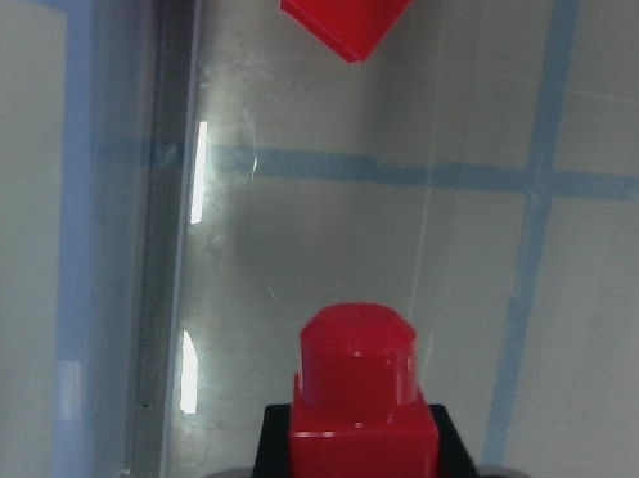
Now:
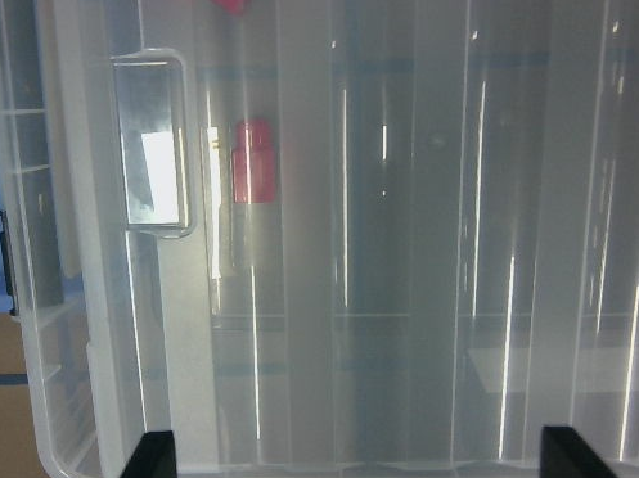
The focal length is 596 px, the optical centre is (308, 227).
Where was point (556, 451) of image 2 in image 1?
on the gripper
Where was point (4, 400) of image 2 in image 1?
out of view
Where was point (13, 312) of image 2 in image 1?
out of view
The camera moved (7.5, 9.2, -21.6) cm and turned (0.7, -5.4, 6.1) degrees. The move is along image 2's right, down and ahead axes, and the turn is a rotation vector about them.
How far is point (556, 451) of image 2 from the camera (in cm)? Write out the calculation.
Same point in image 1: it moves with the camera, so can't triangulate
Estimated depth: about 13.4 cm
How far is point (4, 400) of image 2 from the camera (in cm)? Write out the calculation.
Same point in image 1: out of view, so can't triangulate
Estimated depth: about 49.3 cm
